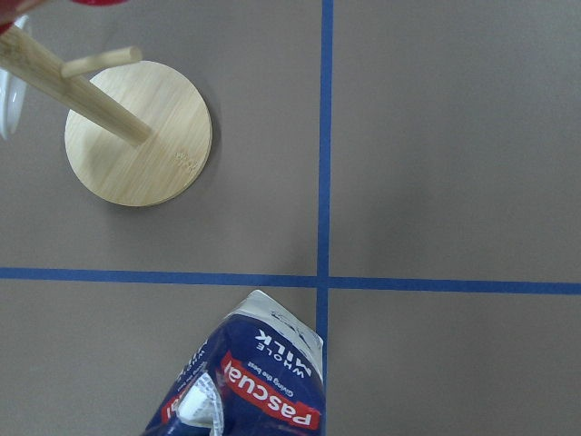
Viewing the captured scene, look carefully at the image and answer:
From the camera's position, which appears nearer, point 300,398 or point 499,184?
point 300,398

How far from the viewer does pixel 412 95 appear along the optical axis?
0.365 m

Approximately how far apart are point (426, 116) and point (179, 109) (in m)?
0.211

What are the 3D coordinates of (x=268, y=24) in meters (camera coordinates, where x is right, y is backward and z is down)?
(-0.020, -0.372, -0.173)

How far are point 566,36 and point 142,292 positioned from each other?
429mm

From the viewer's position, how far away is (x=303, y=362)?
0.236m

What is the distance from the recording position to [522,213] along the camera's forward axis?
1.173 ft

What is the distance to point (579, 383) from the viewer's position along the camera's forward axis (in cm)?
34.9

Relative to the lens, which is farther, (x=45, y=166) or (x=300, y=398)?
(x=45, y=166)

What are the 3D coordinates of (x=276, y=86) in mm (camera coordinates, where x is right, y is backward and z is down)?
(-13, -369, -117)

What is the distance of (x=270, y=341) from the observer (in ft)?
0.756

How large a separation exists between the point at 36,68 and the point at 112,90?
0.154m

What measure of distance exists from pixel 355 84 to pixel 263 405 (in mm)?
276

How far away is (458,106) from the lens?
36.4 cm

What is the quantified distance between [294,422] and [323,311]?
0.172m

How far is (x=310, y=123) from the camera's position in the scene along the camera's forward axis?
36.7 cm

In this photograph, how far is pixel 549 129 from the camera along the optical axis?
1.182 ft

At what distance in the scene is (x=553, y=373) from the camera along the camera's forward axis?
0.351 meters

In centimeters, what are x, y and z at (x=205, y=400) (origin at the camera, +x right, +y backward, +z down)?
(-3.3, -16.2, 6.9)

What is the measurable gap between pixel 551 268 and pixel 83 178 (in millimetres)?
402
